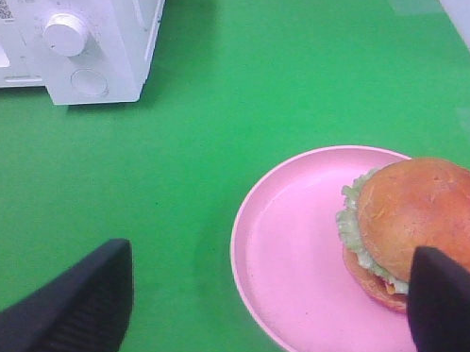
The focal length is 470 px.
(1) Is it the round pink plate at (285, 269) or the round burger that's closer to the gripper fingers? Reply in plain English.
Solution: Comparing distances from the fingertips to the round pink plate and to the round burger, the shorter one belongs to the round burger.
